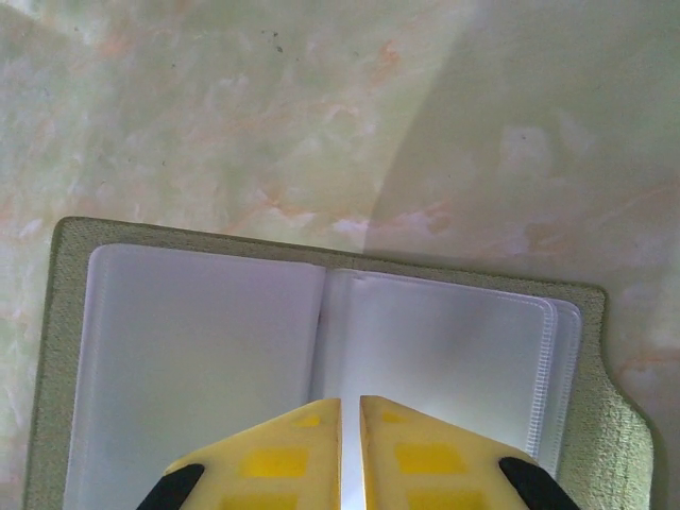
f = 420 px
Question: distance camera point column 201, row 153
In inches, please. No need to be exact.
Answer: Estimated at 7 in.

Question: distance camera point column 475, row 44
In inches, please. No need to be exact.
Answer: Estimated at 5 in.

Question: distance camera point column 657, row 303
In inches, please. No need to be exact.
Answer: Estimated at 4 in.

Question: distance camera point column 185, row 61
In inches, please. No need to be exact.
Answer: Estimated at 8 in.

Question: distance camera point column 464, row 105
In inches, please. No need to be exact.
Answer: Estimated at 5 in.

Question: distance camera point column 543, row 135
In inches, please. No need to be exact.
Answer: Estimated at 5 in.

